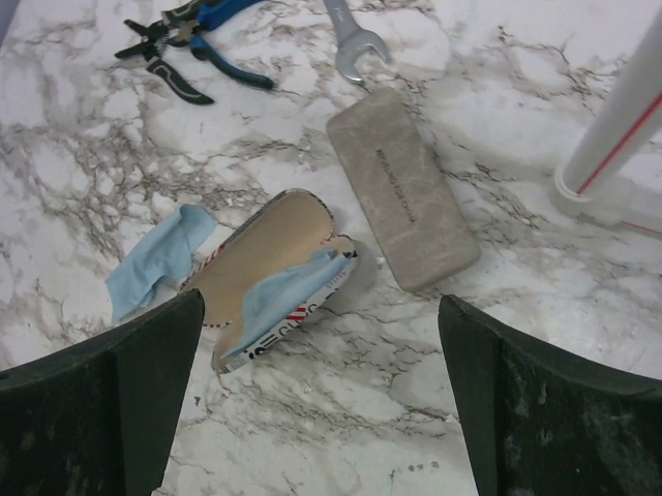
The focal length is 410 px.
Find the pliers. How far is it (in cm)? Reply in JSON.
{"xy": [197, 26], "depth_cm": 43.0}
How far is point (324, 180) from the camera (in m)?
0.375
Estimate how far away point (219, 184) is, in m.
0.413
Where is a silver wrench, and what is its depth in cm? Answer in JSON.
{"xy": [357, 40], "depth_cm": 37.3}
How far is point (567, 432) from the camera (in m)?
0.065
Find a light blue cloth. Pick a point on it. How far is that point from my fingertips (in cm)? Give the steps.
Where the fingertips would meet: pixel (318, 304), depth: about 14.9 cm
Light blue cloth: pixel (161, 255), depth: about 41.6 cm
Forward = object depth - fingertip depth = 41.6 - 14.9 = 26.7 cm
Right of the fingertips: about -17.2 cm
Down from the fingertips: about -1.5 cm
Total distance = sqrt(forward^2 + right^2 + down^2) = sqrt(26.7^2 + (-17.2)^2 + (-1.5)^2) = 31.8 cm
